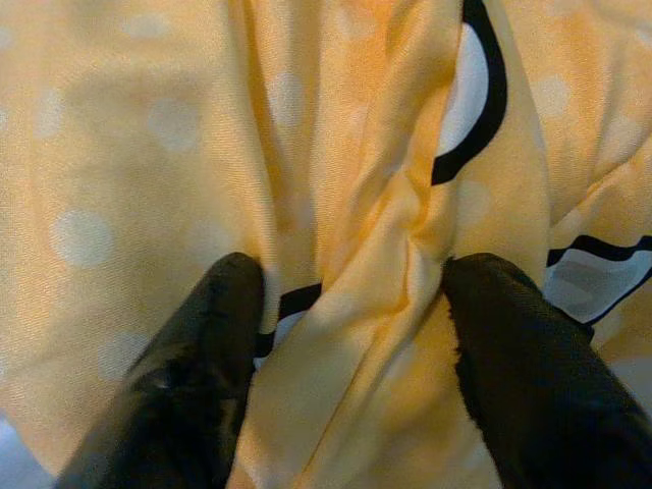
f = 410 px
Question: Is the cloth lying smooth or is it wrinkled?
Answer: It is wrinkled.

Question: Who's farther from the camera here, the surface at 171,386 or the surface at 21,149?
Answer: The surface at 21,149

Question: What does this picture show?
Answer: Two dark gripper fingers are at a rumpled yellow-orange fabric with pale dots and black-outlined white shapes.

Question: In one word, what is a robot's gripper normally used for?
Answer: Grasping

Question: i need the depth for the blanket located at 357,205
(Unit: millimeters)
Answer: Approx. 101 mm

